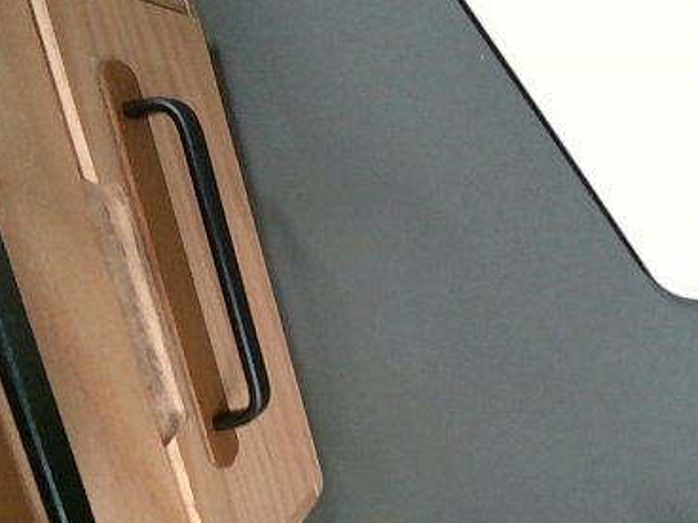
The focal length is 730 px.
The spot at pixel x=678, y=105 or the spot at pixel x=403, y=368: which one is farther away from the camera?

The more distant is the spot at pixel x=403, y=368.

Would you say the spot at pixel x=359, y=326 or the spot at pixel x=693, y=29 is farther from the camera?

The spot at pixel x=359, y=326.

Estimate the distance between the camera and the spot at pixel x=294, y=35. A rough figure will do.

Approximately 19 inches.

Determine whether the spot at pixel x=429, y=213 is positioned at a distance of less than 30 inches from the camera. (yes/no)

Yes.

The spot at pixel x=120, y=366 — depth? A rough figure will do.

13 inches.

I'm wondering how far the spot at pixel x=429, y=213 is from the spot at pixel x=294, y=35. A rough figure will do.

They're about 5 inches apart.

